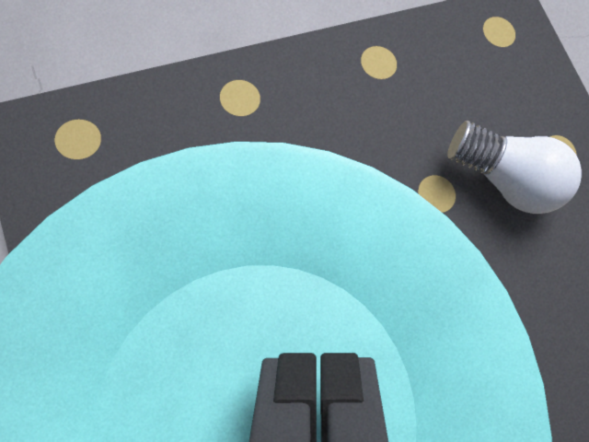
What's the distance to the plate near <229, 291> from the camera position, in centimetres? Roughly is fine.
15

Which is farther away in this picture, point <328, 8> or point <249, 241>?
point <328, 8>

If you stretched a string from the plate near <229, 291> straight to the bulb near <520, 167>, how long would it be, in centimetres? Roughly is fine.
10

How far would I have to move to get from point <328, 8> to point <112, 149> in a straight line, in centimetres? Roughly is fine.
9

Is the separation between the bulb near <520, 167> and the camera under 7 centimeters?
no

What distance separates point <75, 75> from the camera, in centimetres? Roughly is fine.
17

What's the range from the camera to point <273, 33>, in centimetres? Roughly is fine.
18

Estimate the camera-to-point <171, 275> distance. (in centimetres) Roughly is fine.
15

